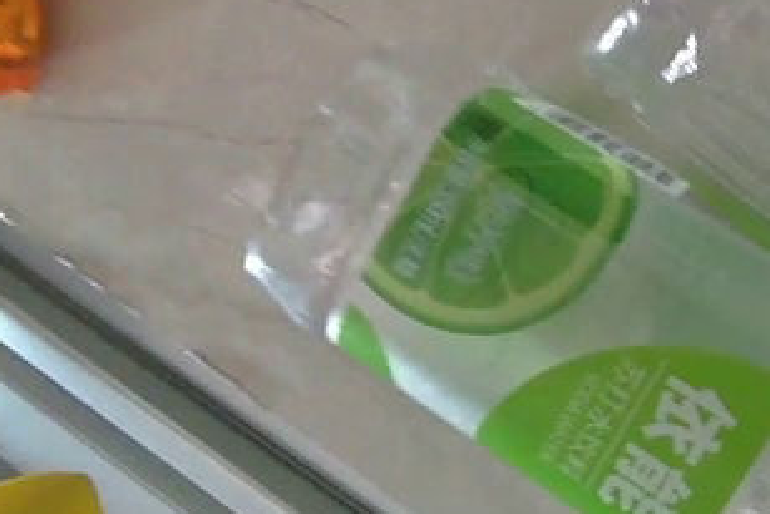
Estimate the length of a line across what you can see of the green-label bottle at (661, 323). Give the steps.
True size ≈ 5.7 cm
Opposite edges: (551, 489), (741, 205)
Apparent size = sqrt((741 - 551)^2 + (489 - 205)^2) = 342 px
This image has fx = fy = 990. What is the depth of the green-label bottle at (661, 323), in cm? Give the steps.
Distance = focal length * true size / apparent size = 990 * 5.7 / 342 = 16.5 cm
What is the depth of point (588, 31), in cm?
21.4
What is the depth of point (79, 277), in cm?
25.8
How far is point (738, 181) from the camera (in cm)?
20.7
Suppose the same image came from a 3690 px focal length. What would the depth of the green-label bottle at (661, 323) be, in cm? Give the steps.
Distance = focal length * true size / apparent size = 3690 * 5.7 / 342 = 61.5 cm
